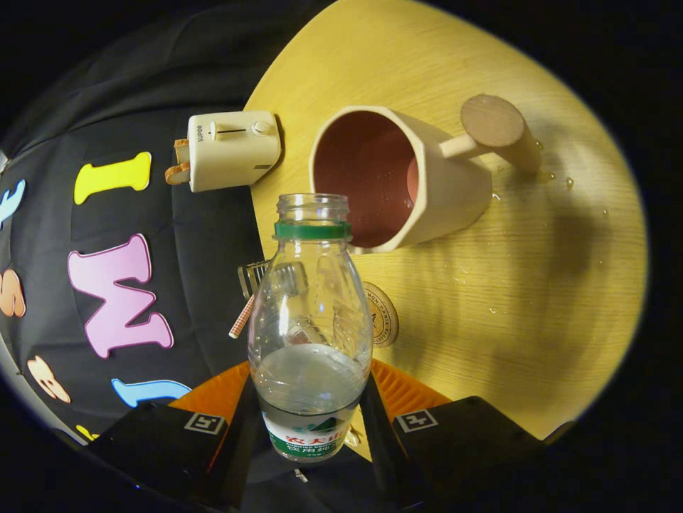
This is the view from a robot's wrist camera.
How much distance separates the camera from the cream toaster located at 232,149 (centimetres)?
29.8
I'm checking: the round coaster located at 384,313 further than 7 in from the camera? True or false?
true
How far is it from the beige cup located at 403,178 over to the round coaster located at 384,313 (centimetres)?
16.8
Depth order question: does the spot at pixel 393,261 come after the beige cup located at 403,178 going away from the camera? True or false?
true
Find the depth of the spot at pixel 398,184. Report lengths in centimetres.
17.7
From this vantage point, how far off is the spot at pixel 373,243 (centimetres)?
11.5
